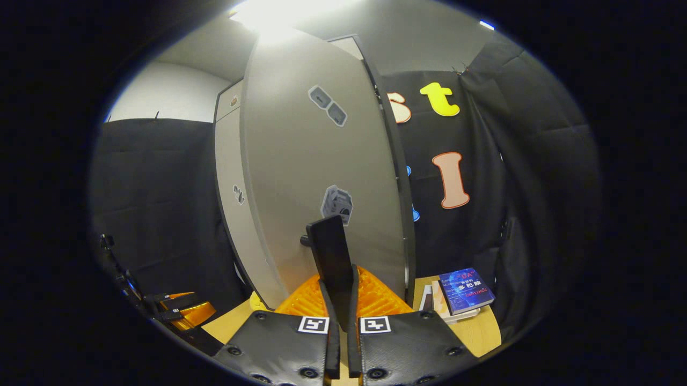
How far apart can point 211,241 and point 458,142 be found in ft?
5.91

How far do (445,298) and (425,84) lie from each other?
1234mm

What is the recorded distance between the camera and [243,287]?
105.3cm

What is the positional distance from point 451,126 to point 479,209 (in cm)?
54.0

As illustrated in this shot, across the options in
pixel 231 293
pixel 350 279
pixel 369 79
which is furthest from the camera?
pixel 231 293

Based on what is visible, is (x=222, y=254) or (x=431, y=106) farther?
(x=222, y=254)

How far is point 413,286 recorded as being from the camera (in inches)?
12.82

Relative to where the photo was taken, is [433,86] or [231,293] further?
[231,293]

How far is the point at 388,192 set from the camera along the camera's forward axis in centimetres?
27.1

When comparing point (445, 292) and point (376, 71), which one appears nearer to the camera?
point (376, 71)

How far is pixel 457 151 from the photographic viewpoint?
0.74 m

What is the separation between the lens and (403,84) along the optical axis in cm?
76.6

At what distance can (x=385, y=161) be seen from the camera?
266mm

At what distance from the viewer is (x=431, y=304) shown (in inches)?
19.33

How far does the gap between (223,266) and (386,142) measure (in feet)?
4.80

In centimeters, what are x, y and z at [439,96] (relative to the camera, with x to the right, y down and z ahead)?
(54.4, -65.8, 71.7)

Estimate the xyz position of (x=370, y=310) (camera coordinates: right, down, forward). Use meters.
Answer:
(0.014, 0.070, 0.074)

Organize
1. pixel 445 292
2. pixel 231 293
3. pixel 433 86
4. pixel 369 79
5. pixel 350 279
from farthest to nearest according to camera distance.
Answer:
pixel 231 293
pixel 433 86
pixel 445 292
pixel 369 79
pixel 350 279

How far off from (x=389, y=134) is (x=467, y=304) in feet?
2.16

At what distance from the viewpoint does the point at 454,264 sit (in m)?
0.81

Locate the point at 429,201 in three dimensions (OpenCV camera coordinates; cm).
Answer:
(43.0, 2.7, 80.1)

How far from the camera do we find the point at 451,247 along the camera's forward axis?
2.622ft

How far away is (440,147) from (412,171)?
21.9 cm
